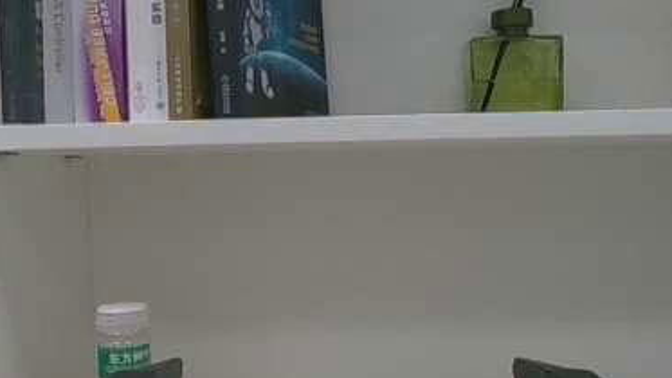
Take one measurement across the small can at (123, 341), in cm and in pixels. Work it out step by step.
True span ≈ 3.9 cm
Opposite edges: (98, 342), (150, 340)
Span in the image = √((150 − 98)² + (342 − 340)²) = 52 px
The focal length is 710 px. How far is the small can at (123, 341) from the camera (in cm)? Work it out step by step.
Distance from the camera = focal length × true span ÷ span in the image = 710 × 3.9 ÷ 52 = 53.2 cm
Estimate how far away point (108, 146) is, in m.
0.474
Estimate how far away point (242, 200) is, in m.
0.745
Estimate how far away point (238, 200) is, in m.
0.745
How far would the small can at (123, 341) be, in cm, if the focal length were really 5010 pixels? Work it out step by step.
Distance from the camera = focal length × true span ÷ span in the image = 5010 × 3.9 ÷ 52 = 375.8 cm
